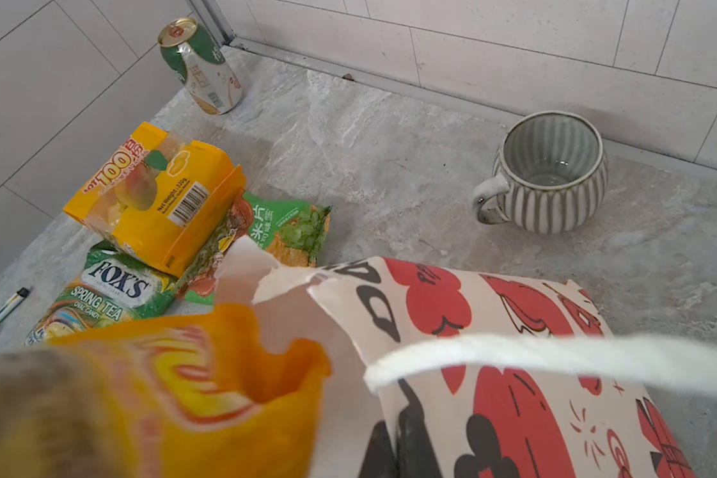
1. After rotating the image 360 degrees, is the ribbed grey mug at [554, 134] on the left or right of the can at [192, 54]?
Right
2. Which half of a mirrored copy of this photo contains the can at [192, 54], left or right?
Right
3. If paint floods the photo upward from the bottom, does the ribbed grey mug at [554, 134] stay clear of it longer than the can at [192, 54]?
No
